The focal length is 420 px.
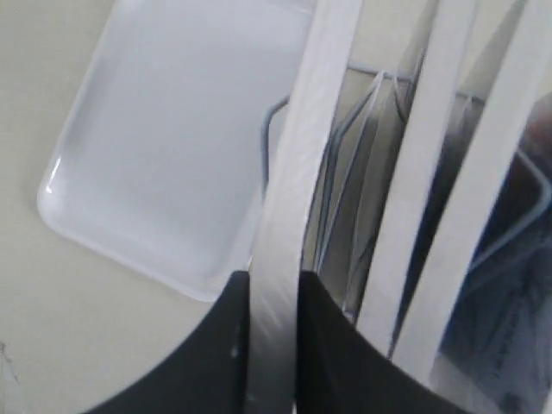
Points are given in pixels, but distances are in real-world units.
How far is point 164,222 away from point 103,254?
0.200 feet

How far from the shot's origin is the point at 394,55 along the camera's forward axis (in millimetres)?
339

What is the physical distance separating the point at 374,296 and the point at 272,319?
33 millimetres

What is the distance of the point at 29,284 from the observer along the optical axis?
374 mm

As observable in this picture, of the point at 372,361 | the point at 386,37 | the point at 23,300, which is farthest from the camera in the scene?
the point at 23,300

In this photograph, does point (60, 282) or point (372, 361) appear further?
point (60, 282)

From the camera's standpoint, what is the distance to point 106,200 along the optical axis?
0.369 metres

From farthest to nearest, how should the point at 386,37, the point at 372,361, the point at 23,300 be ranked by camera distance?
the point at 23,300
the point at 386,37
the point at 372,361

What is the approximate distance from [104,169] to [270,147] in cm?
14.7

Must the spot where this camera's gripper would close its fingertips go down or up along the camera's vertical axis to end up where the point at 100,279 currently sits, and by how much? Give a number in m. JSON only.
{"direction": "down", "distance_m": 0.044}

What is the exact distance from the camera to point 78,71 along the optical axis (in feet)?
1.263

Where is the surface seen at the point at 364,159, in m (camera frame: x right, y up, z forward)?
(0.069, 0.024, 0.328)

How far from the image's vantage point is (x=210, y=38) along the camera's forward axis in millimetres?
366

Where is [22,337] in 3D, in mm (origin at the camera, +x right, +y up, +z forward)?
(-218, -128, 371)

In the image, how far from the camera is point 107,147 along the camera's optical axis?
14.68 inches

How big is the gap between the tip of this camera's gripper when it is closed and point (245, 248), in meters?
0.225

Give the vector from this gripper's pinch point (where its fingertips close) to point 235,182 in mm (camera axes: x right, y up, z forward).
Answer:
(-32, 38, 230)

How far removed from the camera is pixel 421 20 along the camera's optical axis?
33.8cm

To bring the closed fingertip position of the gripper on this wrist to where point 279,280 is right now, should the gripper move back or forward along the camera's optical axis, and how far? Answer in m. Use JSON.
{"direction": "back", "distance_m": 0.021}

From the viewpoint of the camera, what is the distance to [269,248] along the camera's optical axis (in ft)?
0.330

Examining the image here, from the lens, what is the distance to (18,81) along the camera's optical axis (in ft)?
1.294

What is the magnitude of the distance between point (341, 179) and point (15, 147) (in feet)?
0.964

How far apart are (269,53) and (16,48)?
23.9cm

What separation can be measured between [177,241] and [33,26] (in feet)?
0.801

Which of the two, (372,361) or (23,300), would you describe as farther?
(23,300)

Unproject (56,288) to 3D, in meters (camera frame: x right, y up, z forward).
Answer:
(-0.188, -0.085, 0.369)

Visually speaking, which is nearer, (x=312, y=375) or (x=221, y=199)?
(x=312, y=375)
